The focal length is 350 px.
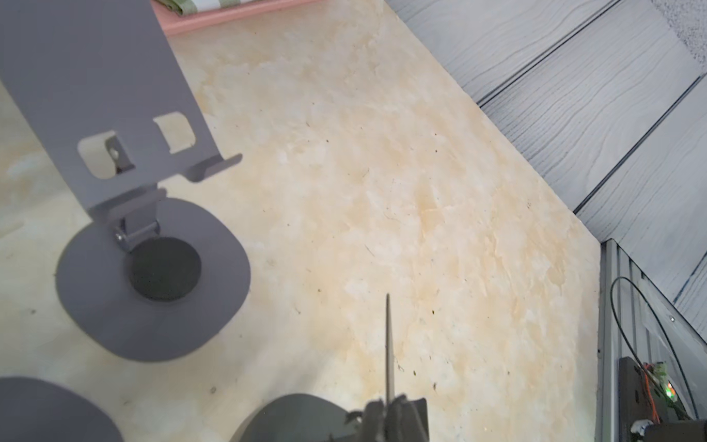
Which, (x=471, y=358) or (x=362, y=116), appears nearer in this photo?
(x=471, y=358)

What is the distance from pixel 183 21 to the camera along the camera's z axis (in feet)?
0.88

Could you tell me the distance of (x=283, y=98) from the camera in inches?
11.71

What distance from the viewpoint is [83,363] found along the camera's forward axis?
0.16 m

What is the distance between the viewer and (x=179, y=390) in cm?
17.4

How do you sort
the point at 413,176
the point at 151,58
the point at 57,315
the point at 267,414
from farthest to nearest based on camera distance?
the point at 413,176 > the point at 267,414 > the point at 57,315 > the point at 151,58

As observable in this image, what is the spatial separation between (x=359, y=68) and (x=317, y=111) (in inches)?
3.90

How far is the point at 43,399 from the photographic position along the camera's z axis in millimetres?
151

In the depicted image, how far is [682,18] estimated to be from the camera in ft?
1.24

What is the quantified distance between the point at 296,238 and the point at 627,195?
0.52 meters

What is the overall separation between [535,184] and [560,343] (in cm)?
22.1

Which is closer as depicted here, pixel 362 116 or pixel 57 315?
pixel 57 315

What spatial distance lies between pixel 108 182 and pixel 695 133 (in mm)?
617

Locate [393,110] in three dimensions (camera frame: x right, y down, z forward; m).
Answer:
(0.046, -0.113, 0.376)

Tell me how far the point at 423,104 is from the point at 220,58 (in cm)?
23.4

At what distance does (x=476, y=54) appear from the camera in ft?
1.63

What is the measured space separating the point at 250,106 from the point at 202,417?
7.86 inches

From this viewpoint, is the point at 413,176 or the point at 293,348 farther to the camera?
the point at 413,176

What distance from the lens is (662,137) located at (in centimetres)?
44.0

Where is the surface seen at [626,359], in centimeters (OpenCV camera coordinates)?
(31.1, 14.7, 37.4)

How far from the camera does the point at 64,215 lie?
18.4 centimetres

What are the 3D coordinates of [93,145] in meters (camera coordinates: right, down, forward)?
(-0.093, -0.026, 0.133)

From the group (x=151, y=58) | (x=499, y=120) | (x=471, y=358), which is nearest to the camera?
(x=151, y=58)
